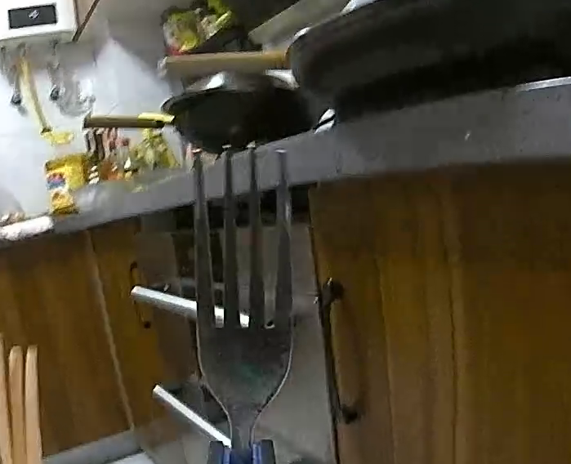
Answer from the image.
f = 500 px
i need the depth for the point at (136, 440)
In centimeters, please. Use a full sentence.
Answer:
In camera coordinates, the point at (136, 440) has a depth of 145.9 centimeters.
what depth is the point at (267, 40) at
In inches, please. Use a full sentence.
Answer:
From where the picture was taken, the point at (267, 40) is about 55.4 inches away.
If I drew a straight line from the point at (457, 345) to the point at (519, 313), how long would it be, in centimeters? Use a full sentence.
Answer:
A straight line from the point at (457, 345) to the point at (519, 313) would be 6.9 centimeters long.
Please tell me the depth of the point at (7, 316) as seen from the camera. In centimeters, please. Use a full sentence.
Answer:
The point at (7, 316) is at a depth of 125.3 centimeters.
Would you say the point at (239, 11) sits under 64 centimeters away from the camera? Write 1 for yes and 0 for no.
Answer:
0
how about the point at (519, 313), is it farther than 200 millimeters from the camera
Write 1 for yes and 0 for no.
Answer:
1
